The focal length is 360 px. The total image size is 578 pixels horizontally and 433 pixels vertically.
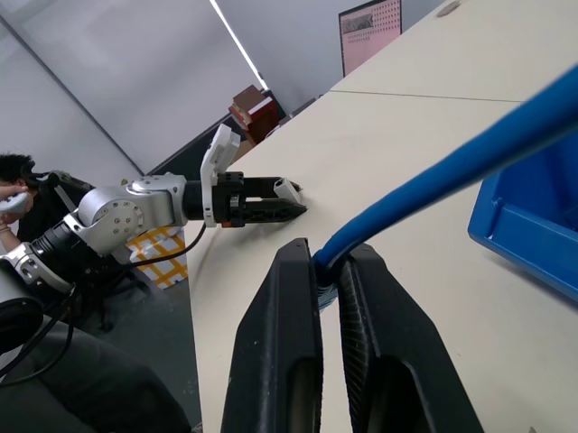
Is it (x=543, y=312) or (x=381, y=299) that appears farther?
(x=543, y=312)

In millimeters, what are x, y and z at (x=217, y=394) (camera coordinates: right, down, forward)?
(-53, 140, 276)

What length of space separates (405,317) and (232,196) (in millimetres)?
338

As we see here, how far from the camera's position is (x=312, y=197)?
0.417 metres

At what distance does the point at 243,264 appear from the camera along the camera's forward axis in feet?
1.273

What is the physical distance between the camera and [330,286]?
0.087 metres

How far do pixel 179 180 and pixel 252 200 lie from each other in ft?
0.295

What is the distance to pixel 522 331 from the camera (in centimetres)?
18.7

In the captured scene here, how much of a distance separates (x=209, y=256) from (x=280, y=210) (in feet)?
0.391

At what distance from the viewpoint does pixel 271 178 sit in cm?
41.8

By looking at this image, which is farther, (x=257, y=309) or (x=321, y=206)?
(x=321, y=206)

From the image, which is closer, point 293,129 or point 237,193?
point 237,193

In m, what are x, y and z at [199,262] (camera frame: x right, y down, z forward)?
(-0.108, 0.058, 0.449)

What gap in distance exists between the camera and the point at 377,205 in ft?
0.224

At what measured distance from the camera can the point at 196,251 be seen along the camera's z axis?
479mm

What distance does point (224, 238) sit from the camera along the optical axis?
46.0 cm

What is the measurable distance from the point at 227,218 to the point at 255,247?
0.148ft

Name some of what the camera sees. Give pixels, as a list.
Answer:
- person (17, 180)
